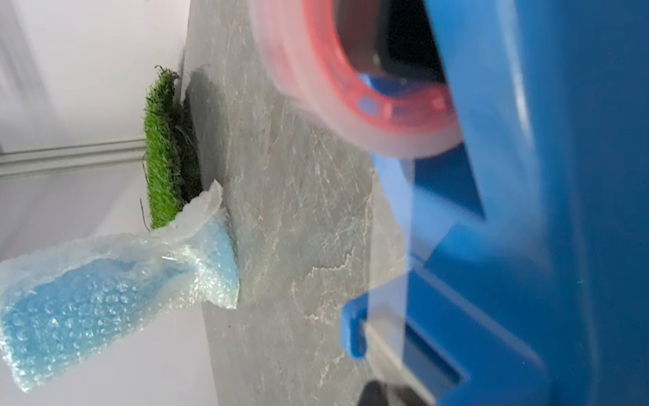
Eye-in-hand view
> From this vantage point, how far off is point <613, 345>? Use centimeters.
About 6.2 cm from the camera.
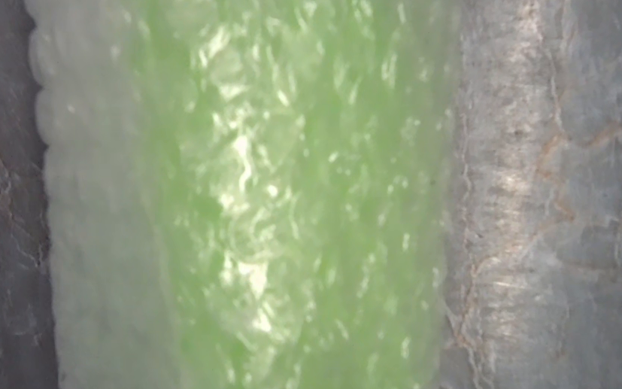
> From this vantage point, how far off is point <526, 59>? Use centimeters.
About 16.6 cm from the camera.
